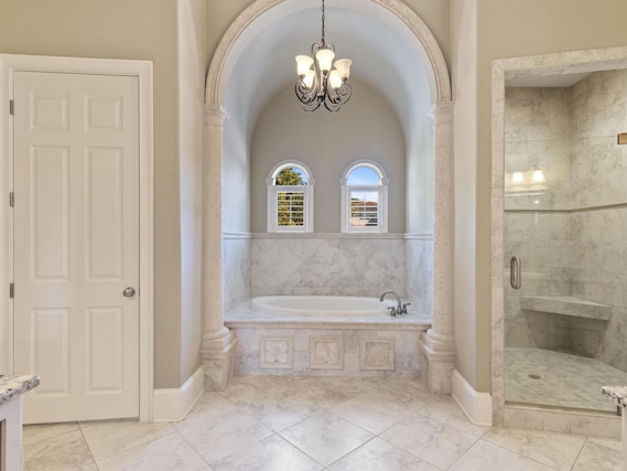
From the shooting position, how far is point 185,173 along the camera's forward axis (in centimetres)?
246

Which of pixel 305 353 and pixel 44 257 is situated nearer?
pixel 44 257

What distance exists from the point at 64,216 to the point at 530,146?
4.21m

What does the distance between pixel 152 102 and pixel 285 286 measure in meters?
2.92

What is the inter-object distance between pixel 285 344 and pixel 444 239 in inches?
66.5

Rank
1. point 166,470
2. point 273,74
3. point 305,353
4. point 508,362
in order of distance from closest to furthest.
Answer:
point 166,470 → point 508,362 → point 305,353 → point 273,74

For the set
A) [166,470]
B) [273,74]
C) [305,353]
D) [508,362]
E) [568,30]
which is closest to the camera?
[166,470]

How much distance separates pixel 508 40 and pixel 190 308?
2.92 meters

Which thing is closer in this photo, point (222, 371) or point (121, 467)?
point (121, 467)

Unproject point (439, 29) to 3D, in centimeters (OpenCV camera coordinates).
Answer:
(103, -169, 278)

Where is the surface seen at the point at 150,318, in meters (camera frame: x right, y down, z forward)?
(-1.12, 0.57, 2.34)

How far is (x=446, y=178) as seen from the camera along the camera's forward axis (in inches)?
109

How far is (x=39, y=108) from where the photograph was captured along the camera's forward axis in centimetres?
229

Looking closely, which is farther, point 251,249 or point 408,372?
point 251,249

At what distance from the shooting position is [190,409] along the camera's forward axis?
2.50m

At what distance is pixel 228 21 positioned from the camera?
2.83 m

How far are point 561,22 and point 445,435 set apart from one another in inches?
109

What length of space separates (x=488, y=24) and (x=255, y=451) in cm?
311

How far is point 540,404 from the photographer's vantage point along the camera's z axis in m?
2.30

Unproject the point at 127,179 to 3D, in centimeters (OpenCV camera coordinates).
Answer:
(-128, -39, 234)

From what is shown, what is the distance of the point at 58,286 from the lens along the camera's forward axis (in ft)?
7.53

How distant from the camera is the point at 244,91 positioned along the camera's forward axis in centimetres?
399

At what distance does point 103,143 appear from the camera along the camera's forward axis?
7.62 ft
